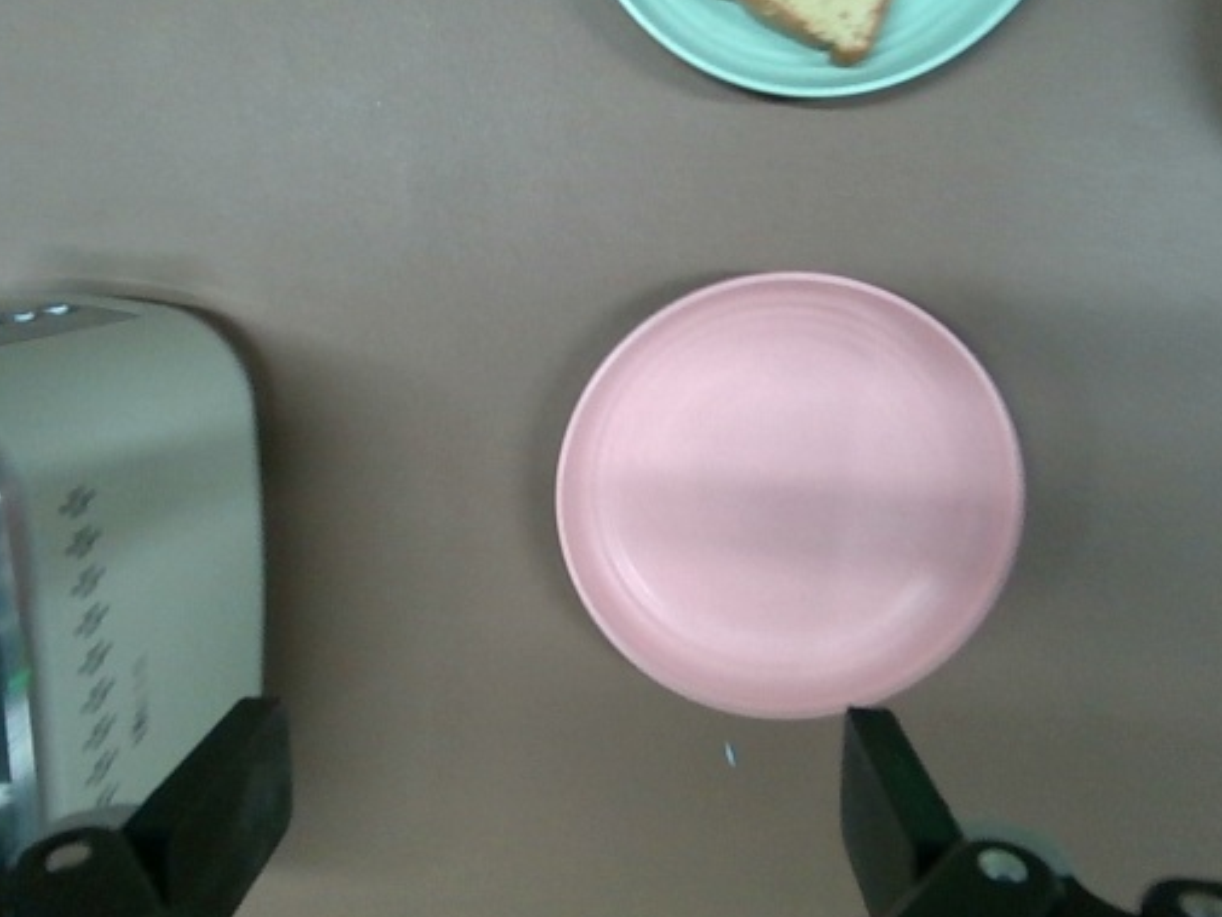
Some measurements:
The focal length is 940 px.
Input: Ignore everything else; how wide is the pink plate seen at (790, 487)?
Output: roughly 204mm
Input: How far does the camera sit from the pink plate seen at (790, 487)?
Output: roughly 426mm
